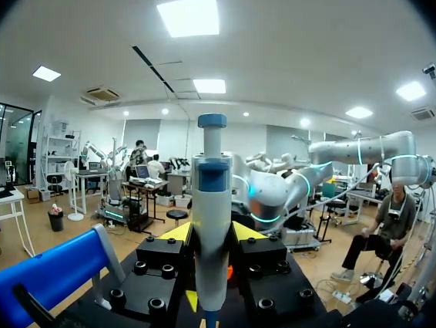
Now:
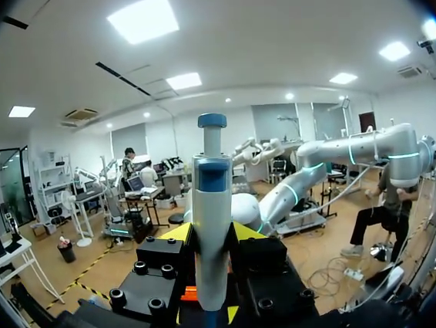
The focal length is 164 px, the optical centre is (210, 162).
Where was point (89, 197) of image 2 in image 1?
[92, 175]
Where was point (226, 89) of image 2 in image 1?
[247, 102]
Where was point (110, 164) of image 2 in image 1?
[120, 149]
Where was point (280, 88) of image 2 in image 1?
[297, 112]
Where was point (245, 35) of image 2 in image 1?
[276, 53]
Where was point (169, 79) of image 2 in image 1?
[195, 81]
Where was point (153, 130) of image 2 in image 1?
[168, 128]
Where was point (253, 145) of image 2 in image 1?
[263, 159]
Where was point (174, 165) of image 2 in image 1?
[180, 166]
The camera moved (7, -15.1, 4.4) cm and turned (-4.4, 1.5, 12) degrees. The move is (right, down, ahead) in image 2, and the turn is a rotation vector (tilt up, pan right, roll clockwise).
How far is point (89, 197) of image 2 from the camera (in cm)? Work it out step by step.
Match in image 1: (92, 175)
Lens distortion: too large to triangulate
Depth by eye ≈ 238.2 cm
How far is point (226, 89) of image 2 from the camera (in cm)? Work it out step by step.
Match in image 1: (247, 102)
Lens distortion: too large to triangulate
Depth by eye ≈ 350.7 cm
